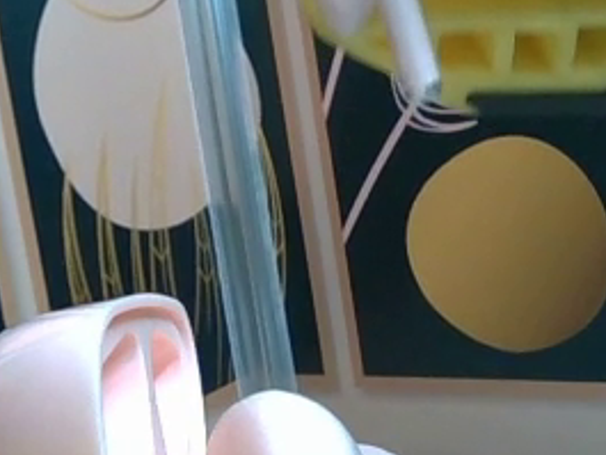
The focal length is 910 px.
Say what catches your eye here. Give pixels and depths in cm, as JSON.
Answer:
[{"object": "lid", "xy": [81, 419], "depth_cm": 8.3}]

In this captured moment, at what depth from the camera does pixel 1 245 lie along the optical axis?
660mm

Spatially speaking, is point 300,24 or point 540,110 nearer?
point 540,110

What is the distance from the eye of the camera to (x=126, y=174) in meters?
0.774

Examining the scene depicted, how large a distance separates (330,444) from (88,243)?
673 millimetres

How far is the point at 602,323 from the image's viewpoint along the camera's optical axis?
2.354 feet

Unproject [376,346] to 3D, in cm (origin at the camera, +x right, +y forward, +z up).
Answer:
(6.7, 83.3, -11.0)

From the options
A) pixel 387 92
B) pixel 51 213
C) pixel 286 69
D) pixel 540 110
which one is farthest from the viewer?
pixel 286 69

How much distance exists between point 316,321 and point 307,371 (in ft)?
0.175

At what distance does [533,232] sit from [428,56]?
0.607 m

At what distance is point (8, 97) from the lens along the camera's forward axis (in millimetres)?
675

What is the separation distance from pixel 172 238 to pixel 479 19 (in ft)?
2.228

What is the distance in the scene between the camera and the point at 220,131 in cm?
85.6

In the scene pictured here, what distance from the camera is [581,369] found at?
2.399 ft

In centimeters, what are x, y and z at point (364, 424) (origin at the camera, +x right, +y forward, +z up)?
(5.8, 85.4, -18.6)

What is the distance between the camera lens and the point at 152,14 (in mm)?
812

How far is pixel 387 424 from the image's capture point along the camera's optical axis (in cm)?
84.0

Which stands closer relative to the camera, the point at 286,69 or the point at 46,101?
the point at 46,101
